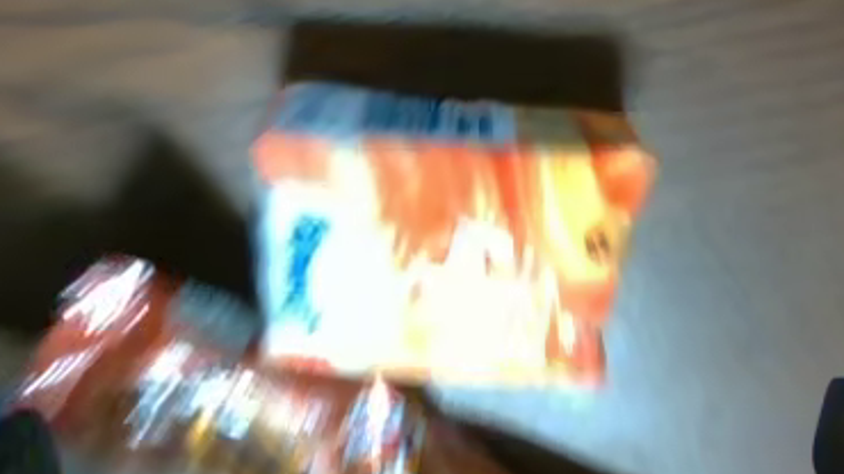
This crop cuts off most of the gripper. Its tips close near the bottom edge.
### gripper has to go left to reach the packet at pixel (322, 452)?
yes

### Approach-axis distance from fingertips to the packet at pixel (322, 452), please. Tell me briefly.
2.0 inches more.

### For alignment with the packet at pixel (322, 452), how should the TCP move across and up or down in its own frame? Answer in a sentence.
You'd move 0.9 inches to the left and 1.9 inches down.

